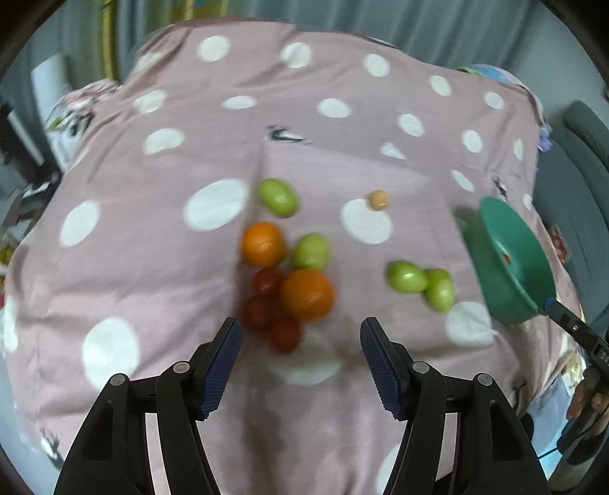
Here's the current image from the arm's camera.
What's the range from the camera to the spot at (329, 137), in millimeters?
375 mm, roughly.
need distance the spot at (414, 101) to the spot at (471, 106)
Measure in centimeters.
I'd say 20.1 cm.
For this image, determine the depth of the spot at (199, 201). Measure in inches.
Around 9.1 in.
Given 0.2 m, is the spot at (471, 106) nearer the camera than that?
No
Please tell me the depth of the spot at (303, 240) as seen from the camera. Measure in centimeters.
21.8 cm.
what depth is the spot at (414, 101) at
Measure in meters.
That's 0.451 m.
